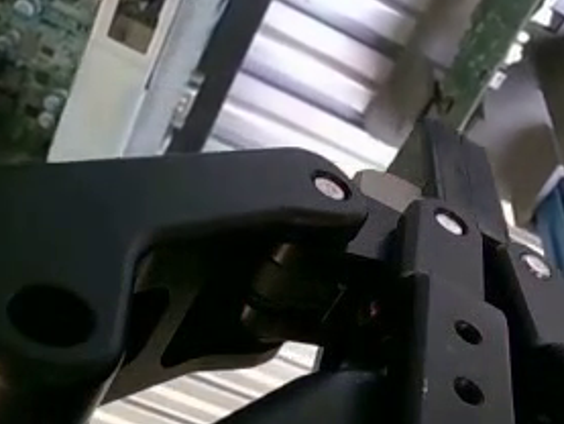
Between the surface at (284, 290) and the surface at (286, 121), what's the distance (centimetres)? 29.3 centimetres
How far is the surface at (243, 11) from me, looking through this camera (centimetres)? 34.7 centimetres
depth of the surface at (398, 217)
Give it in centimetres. 12.4 centimetres
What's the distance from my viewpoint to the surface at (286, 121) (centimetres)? 39.6 centimetres
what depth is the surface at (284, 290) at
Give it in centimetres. 10.8 centimetres
